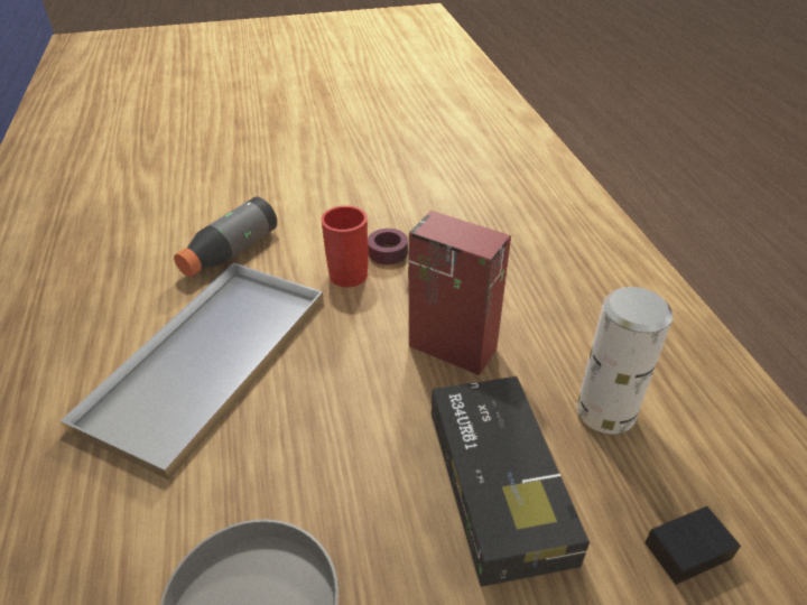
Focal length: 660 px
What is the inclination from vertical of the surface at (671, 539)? 90°
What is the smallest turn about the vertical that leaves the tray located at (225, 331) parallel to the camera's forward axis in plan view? 26°
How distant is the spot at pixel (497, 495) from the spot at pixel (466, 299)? 175 millimeters
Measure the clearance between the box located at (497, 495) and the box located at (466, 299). 38 millimeters
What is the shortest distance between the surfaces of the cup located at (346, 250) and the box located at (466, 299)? 96 millimeters
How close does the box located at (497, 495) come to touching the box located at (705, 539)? 56 millimeters
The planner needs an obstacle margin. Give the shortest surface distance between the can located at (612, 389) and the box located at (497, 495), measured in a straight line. 52 millimeters
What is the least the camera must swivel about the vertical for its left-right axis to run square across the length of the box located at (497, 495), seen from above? 11°
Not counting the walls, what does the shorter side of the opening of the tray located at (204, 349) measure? 115 millimeters
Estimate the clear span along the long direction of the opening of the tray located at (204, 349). 249 millimeters
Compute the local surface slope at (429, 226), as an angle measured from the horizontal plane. 0°
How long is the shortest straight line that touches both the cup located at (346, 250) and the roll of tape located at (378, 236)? 15 millimeters
